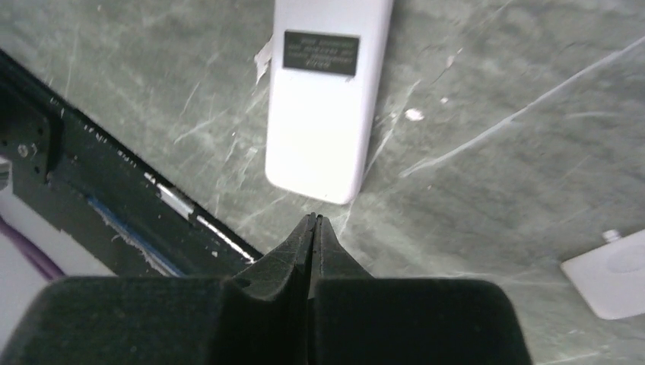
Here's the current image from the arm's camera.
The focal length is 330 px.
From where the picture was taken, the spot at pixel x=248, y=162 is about 20.8 cm away.
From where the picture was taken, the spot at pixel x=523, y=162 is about 15.1 cm away.
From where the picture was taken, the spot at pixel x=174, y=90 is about 21.2 cm away.
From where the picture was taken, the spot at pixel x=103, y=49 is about 22.4 cm away.
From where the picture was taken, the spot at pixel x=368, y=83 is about 14.7 cm away.
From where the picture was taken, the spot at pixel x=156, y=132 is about 23.0 cm away.
